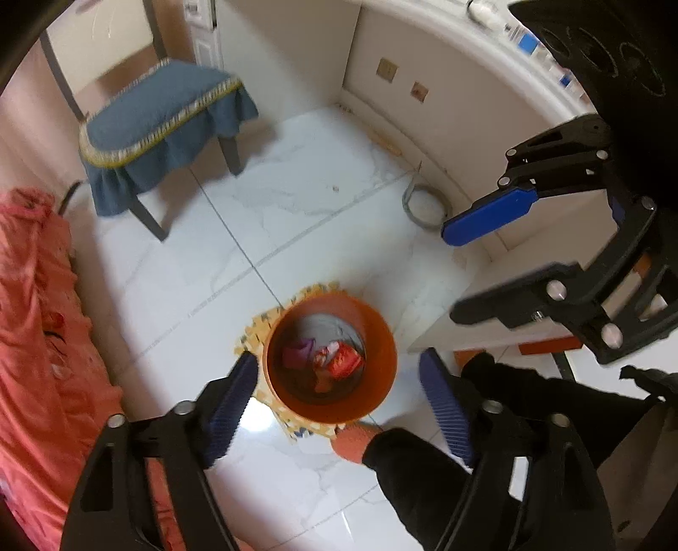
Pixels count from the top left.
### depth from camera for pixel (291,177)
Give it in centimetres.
Approximately 80.9 centimetres.

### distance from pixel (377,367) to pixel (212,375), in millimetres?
My estimate is 445 millimetres.

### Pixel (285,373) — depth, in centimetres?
Depth: 55.5 centimetres.

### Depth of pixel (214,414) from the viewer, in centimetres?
The depth is 7.3 centimetres.

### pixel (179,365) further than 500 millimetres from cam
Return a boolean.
True

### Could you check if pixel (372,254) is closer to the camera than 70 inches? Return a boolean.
True

